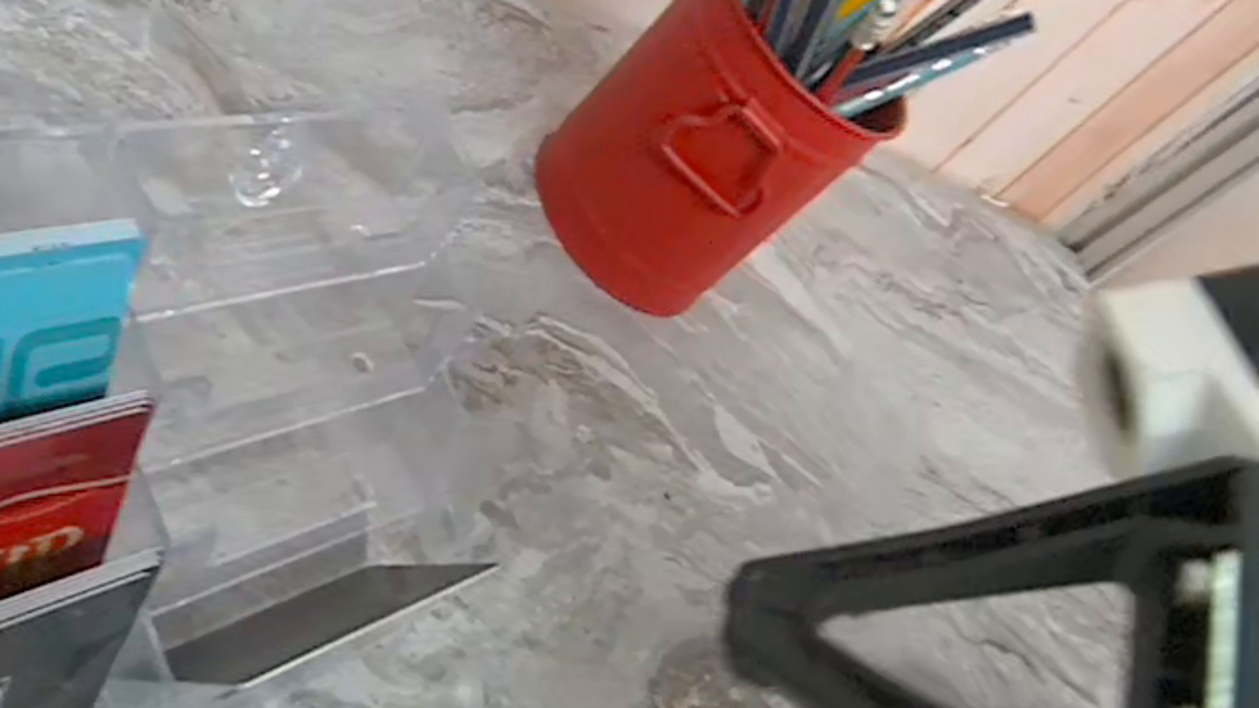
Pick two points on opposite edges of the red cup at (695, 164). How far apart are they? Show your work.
Physical size ≈ 11.1 cm
Edge pixels: (593, 279), (783, 68)
Size in pixels = sqrt((783 - 593)^2 + (279 - 68)^2) = 284 px
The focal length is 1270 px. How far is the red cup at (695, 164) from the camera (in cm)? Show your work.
Depth = focal length * physical size / size in pixels = 1270 * 11.1 / 284 = 49.6 cm
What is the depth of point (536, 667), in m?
0.392
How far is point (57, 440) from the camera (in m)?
0.251
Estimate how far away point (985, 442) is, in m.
0.649
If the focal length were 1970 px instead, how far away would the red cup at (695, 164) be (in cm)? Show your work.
Depth = focal length * physical size / size in pixels = 1970 * 11.1 / 284 = 77.0 cm
